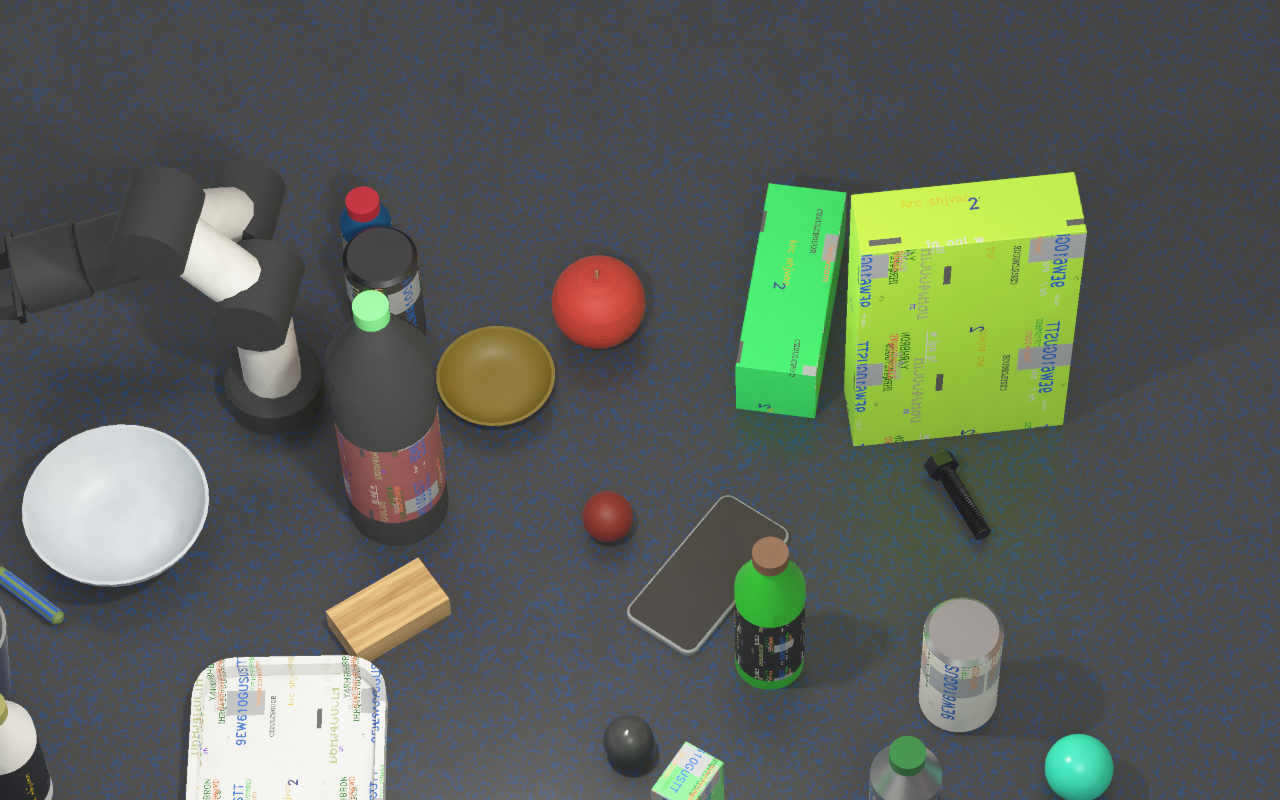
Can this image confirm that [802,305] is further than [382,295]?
Yes

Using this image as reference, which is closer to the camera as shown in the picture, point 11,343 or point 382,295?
point 382,295

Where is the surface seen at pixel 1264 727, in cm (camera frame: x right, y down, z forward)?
(52.7, 27.6, 336.8)

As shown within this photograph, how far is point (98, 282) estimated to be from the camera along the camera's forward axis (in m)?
3.502

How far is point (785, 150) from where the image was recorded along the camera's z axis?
370.3cm

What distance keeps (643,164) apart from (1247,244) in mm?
559

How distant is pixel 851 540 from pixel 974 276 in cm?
28.9

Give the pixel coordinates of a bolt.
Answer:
(957, 491)

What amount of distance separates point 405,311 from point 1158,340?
67.5 cm

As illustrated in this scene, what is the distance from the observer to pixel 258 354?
3469 mm

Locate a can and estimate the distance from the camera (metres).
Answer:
[960,664], 3.271 metres

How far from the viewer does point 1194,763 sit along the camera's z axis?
10.995 feet

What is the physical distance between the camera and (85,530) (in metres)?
3.494

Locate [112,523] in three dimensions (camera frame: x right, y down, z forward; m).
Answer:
(-0.462, 0.108, 3.498)

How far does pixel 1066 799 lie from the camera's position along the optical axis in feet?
10.873

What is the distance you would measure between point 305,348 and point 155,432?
0.520ft

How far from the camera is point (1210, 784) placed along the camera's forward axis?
334.0 cm

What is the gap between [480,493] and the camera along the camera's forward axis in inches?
138.20
